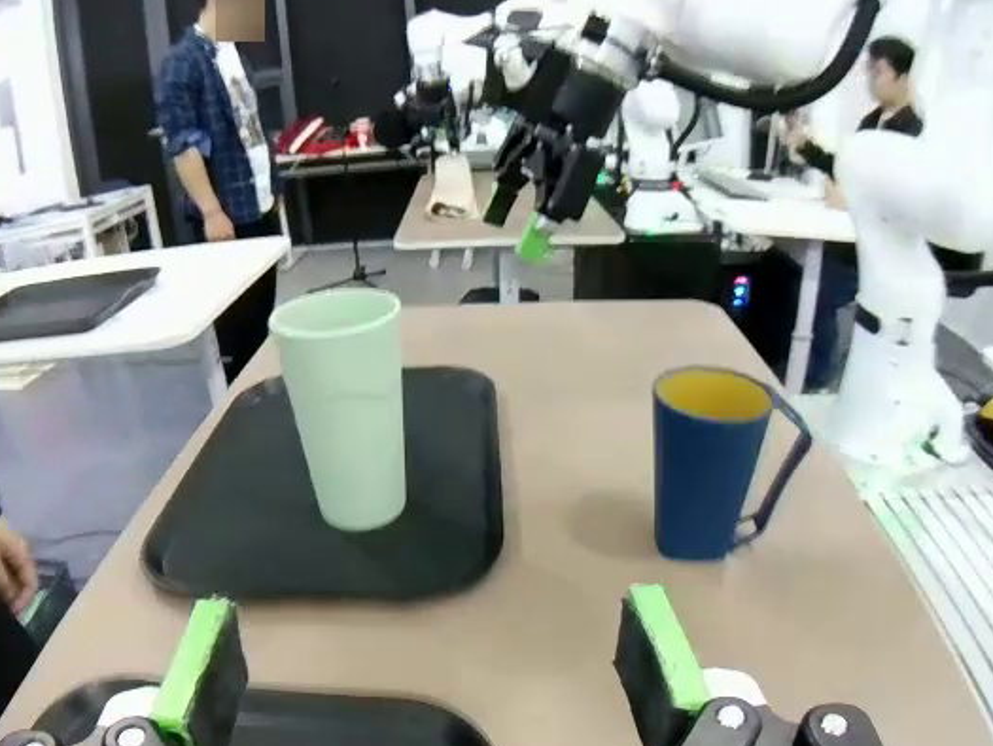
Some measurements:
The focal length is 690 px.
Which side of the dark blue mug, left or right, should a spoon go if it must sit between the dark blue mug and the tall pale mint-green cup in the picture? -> left
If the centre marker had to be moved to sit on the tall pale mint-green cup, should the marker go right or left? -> left
